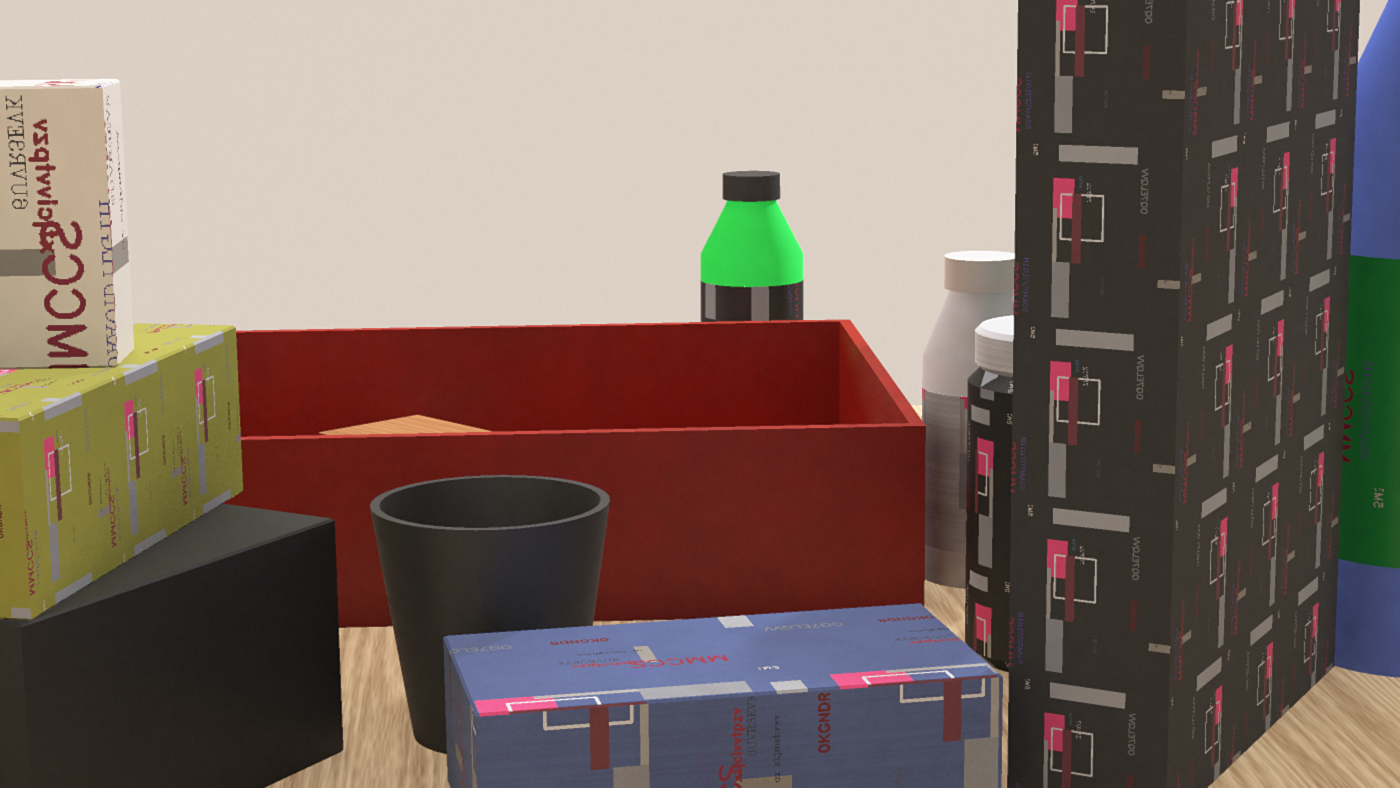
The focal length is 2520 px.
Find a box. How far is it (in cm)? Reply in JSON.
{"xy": [725, 704], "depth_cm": 72.7}
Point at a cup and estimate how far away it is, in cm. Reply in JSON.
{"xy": [483, 569], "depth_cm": 80.0}
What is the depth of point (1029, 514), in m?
0.756
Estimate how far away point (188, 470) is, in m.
0.804
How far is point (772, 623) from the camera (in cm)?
79.9
